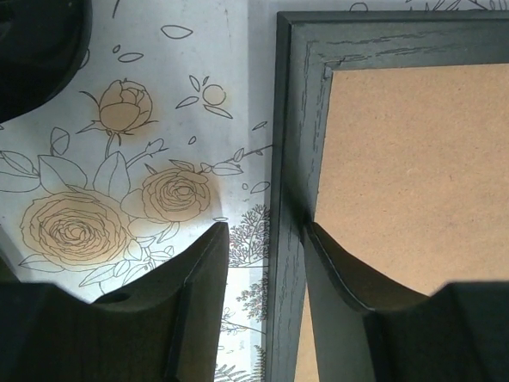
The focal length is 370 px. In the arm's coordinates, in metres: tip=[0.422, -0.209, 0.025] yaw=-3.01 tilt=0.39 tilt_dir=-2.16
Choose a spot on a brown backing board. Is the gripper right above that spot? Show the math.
Brown backing board: at (477, 181)
Where the gripper would land: (261, 208)
Offset right in the image ≈ 0.101 m
Offset up in the image ≈ 0.004 m
Image right, in the arm's axes = (cos(yaw), sin(yaw)) = (cos(-3.01), sin(-3.01)) = (-0.991, -0.131)
Image up, in the arm's axes = (-sin(yaw), cos(yaw)) = (0.131, -0.991)
Move = offset right · image right + offset up · image up = 0.101 · (-0.991, -0.131) + 0.004 · (0.131, -0.991) = (-0.100, -0.017) m
New position = tip + move = (0.422, -0.209) + (-0.100, -0.017) = (0.322, -0.226) m
Distance to move = √((-0.100)² + (-0.017)²) = 0.101 m
Lined up (within 0.02 m)? 0.101 ≥ 0.02, so no
